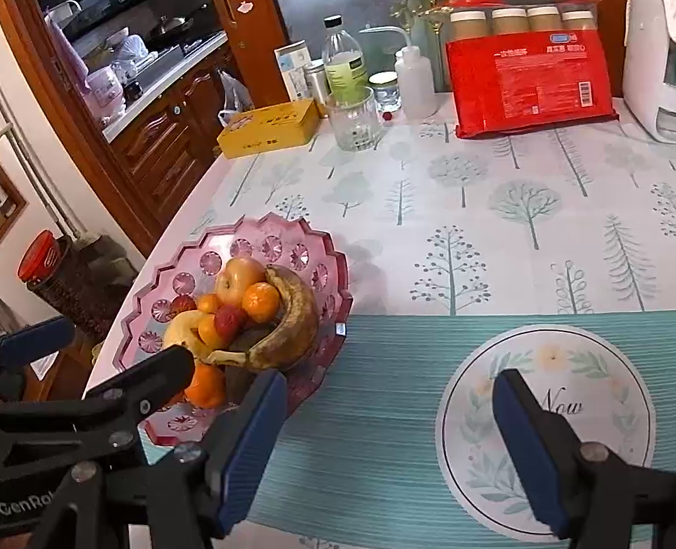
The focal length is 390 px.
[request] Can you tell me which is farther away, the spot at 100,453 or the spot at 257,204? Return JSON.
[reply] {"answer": "spot at 257,204"}
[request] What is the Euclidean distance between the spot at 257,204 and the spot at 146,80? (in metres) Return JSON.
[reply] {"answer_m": 1.246}
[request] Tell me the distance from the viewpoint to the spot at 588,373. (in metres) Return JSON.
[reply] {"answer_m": 0.287}
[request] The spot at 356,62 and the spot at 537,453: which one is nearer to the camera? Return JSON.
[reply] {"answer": "spot at 537,453"}
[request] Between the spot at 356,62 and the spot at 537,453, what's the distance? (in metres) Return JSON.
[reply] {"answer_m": 0.668}
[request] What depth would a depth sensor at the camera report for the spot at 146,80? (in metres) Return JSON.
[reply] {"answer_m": 1.331}
